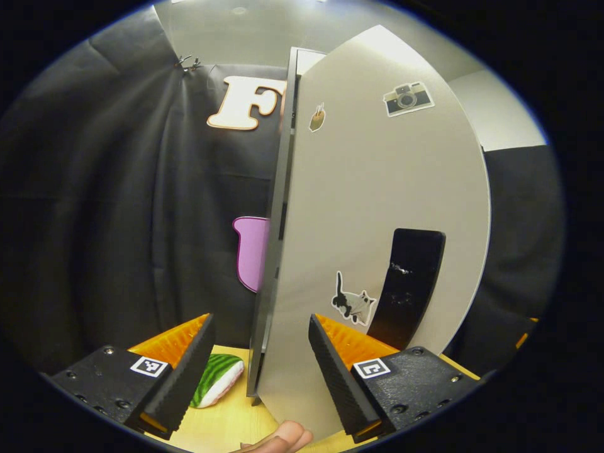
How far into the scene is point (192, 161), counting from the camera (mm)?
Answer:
Around 541 millimetres.
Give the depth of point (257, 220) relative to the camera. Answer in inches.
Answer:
Maybe 23.2 inches.
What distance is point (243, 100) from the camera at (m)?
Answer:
0.544 metres from the camera.
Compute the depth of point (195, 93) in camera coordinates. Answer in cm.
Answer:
Roughly 51.5 centimetres.
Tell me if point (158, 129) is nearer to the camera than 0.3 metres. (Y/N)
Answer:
N
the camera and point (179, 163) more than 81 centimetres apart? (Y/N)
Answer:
N
